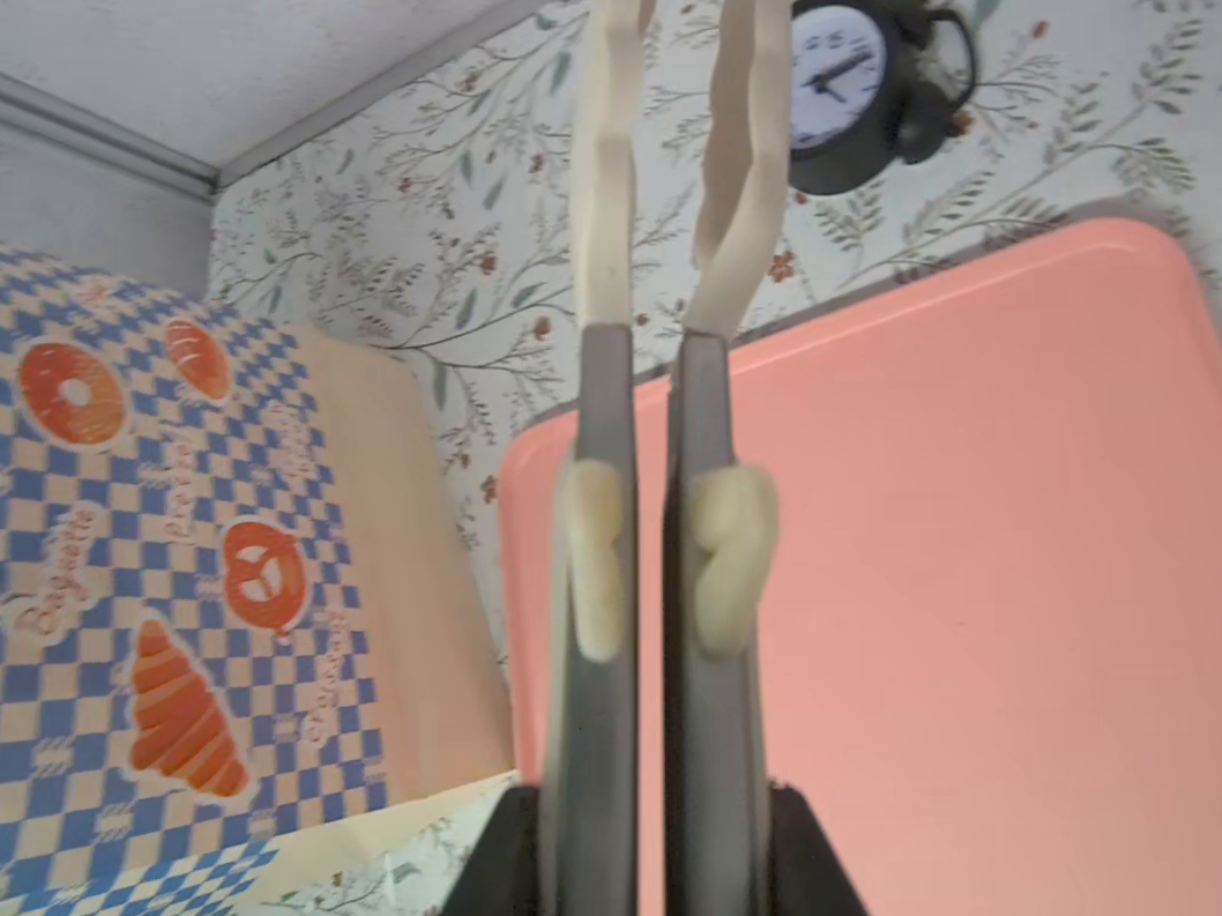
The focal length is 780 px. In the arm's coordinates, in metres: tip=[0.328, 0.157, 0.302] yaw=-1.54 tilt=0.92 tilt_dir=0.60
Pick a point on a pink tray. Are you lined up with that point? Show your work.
Pink tray: at (1059, 723)
Where the gripper would land if it went straight down: (1044, 679)
Gap right in the picture ≈ 0.004 m
Gap up in the picture ≈ -0.016 m
Picture right, in the arm's axes = (cos(yaw), sin(yaw)) = (cos(-1.54), sin(-1.54)) = (0.031, -1.000)
Picture up, in the arm's axes = (-sin(yaw), cos(yaw)) = (1.000, 0.031)
Move = gap right × picture right + gap up × picture up = 0.004 × (0.031, -1.000) + (-0.016) × (1.000, 0.031) = (-0.016, -0.004) m
New position = tip + move = (0.328, 0.157) + (-0.016, -0.004) = (0.312, 0.153) m
Length of the move = √((-0.016)² + (-0.004)²) = 0.016 m
Lined up (within 0.02 m)? 0.016 < 0.02, so yes
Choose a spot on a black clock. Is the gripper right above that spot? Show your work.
Black clock: at (874, 117)
Where the gripper would land if it went straight down: (1044, 679)
Gap right in the picture ≈ -0.037 m
Gap up in the picture ≈ 0.238 m
Picture right, in the arm's axes = (cos(yaw), sin(yaw)) = (cos(-1.54), sin(-1.54)) = (0.031, -1.000)
Picture up, in the arm's axes = (-sin(yaw), cos(yaw)) = (1.000, 0.031)
Move = gap right × picture right + gap up × picture up = -0.037 × (0.031, -1.000) + 0.238 × (1.000, 0.031) = (0.237, 0.044) m
New position = tip + move = (0.328, 0.157) + (0.237, 0.044) = (0.565, 0.201) m
Length of the move = √(0.237² + 0.044²) = 0.241 m
Lined up (within 0.02 m)? 0.241 ≥ 0.02, so no
